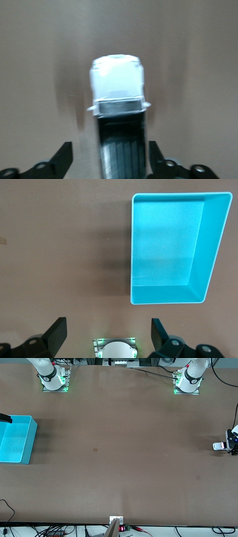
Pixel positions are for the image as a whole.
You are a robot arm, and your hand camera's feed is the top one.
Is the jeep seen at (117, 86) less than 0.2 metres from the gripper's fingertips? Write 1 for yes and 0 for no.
1

